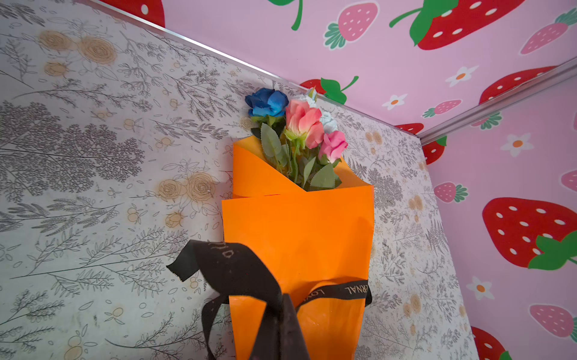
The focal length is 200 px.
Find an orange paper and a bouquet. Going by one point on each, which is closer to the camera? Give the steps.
Orange paper: at (307, 233), depth: about 31.7 cm
Bouquet: at (303, 143), depth: about 36.1 cm
Comparison: 31.7 < 36.1
Closer: orange paper
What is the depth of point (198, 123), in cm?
32.2
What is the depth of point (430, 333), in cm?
47.6
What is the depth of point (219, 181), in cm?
31.5
